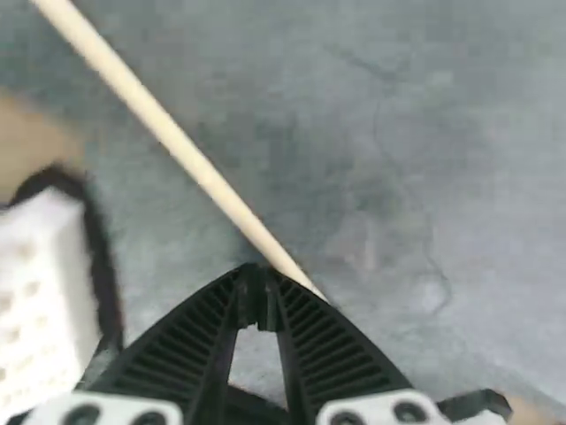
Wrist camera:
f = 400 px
Quick one: how much further out is the point at 493,342 than the point at 152,44? [millimetres] Just the number.
53
Could you work out the distance between the point at 410,158 and the point at 436,164? [millimetres] Just the number.
7
How far off is the point at 436,164 from whoever took this picture? [millimetres] Just the number.
107
how far away is the point at 37,30 from the camera in this shot
[millimetres] Just the number.
87
camera to the point at 190,313 distance pls
[millimetres] Just the number.
102
Is the point at 335,213 at less than 200 millimetres from the camera? True or false?
True
